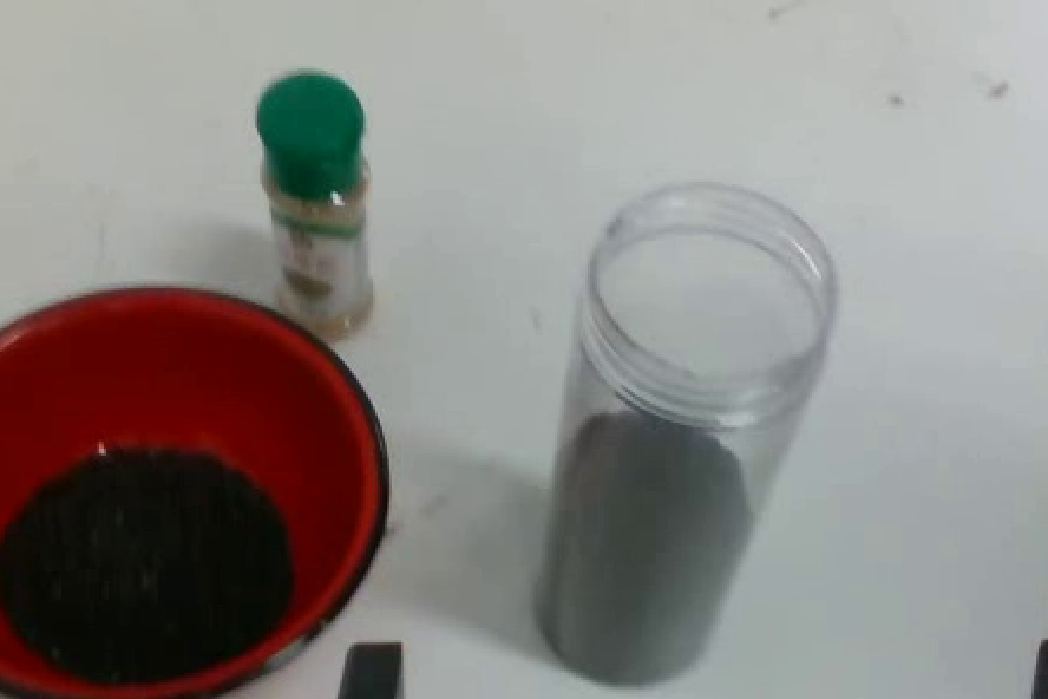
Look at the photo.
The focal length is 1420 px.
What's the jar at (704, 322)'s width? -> 6.0 cm
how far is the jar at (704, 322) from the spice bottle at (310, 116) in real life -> 18.2 cm
